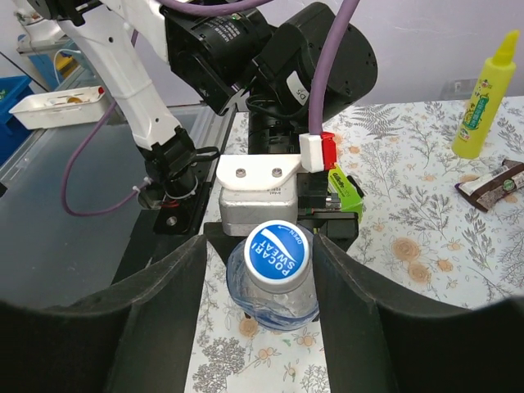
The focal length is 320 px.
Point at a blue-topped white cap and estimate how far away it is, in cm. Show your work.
Position in the image: (277, 246)
Opposite edges: (276, 220), (276, 292)
Size in pixels = 292 - 220 = 72 px
Real size ~ 3.2 cm
Distance from the camera = focal length * real size / size in pixels = 320 * 3.2 / 72 = 14.2 cm
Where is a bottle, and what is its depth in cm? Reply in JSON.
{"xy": [494, 81], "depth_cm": 46.9}
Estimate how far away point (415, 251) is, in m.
0.474
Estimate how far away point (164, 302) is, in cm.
8.6
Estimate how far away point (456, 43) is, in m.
0.648
